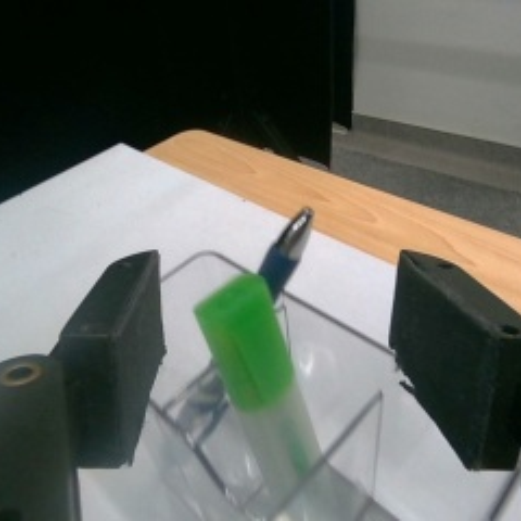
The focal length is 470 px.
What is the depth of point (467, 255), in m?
0.343
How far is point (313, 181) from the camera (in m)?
0.448
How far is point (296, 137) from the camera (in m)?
1.350
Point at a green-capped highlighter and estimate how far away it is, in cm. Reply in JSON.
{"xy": [237, 320], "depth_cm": 13.7}
